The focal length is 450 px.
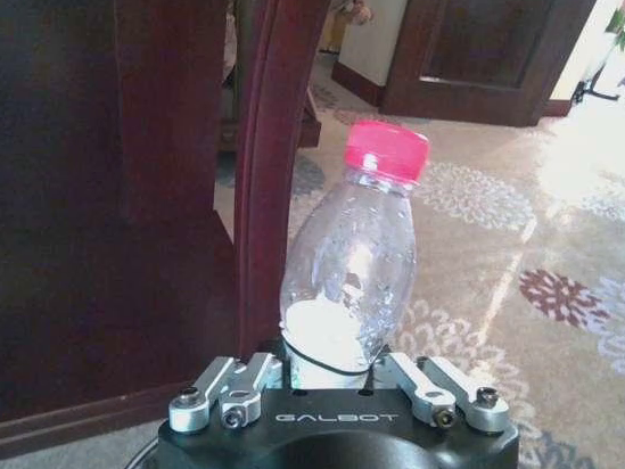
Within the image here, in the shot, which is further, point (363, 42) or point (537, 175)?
point (363, 42)

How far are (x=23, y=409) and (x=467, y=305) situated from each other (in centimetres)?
85.9

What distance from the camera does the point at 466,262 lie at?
3.779ft

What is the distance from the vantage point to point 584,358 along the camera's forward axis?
3.057 ft

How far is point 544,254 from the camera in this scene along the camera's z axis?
4.123ft

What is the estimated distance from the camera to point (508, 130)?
7.121ft

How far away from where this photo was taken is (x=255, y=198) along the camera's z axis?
56.4 cm

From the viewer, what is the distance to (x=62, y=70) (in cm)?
71.3

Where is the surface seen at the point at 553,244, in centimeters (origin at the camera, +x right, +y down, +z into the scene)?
(70.6, 2.9, 131.6)

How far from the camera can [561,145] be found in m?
2.129

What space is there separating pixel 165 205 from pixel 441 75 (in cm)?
152.8

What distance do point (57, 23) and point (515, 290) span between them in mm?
1080

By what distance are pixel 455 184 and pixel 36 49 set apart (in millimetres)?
1252

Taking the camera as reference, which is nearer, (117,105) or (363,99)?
(117,105)

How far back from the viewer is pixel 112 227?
2.905 ft

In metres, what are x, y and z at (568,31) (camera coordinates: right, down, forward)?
(1.136, -0.902, 2.021)

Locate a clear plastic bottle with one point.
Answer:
(351, 263)

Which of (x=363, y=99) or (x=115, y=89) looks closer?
(x=115, y=89)
